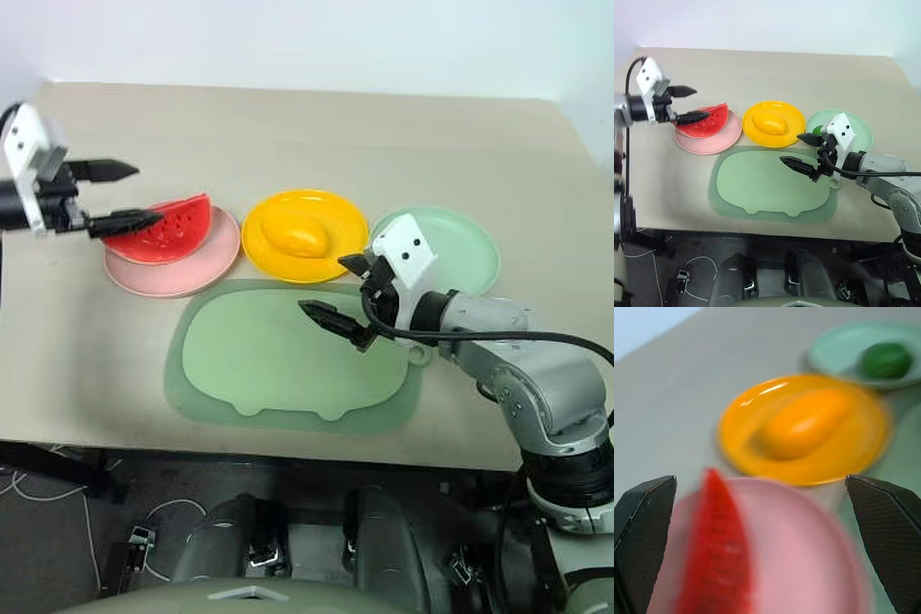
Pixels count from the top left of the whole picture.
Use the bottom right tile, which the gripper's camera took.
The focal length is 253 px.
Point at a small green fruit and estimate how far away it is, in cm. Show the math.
Position in the image: (884, 359)
Edge pixels: (886, 342), (886, 378)
Apparent span = 378 - 342 = 36 px
Actual span ≈ 5.0 cm
Distance = focal length × actual span / apparent span = 253 × 5.0 / 36 = 35.1 cm
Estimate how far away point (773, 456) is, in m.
0.284
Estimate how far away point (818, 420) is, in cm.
27.0
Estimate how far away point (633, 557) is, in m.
0.065
